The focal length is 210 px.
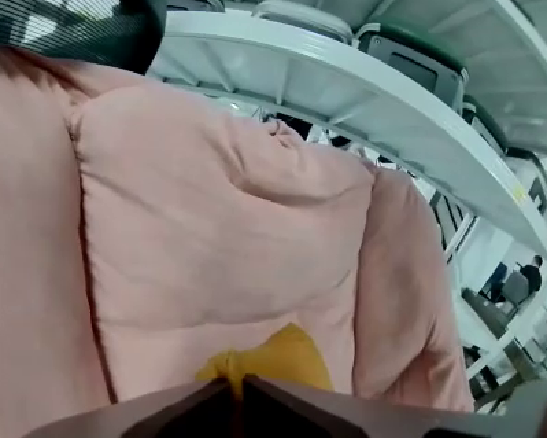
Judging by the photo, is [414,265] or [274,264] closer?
[274,264]

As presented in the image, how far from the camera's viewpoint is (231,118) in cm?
17.0

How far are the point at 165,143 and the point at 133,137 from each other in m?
0.022

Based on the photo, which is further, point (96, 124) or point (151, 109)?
point (151, 109)

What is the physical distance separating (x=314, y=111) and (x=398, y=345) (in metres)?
0.872

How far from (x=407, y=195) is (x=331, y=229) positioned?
20.6 cm

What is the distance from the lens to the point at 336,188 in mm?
243

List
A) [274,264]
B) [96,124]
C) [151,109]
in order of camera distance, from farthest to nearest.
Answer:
[274,264] → [151,109] → [96,124]

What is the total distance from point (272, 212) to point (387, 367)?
1.012 ft

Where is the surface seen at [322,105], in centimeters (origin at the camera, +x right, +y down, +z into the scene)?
(19.8, -44.3, 80.1)

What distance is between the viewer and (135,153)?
0.119m

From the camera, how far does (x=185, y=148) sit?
138 millimetres

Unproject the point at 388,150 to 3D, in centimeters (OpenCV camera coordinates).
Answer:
(51.7, -31.9, 92.0)

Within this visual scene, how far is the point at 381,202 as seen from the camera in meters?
0.334

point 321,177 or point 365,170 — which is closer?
point 321,177

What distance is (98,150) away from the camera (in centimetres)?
10.5

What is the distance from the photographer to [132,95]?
0.131 meters

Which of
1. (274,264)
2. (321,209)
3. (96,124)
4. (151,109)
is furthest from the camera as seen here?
(321,209)

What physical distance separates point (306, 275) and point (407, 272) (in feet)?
0.634

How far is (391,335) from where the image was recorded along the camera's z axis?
27.6cm

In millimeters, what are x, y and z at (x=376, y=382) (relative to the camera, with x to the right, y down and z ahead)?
(181, 247, 260)

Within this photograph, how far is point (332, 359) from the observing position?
0.828 feet

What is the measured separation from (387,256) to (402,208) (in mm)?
85
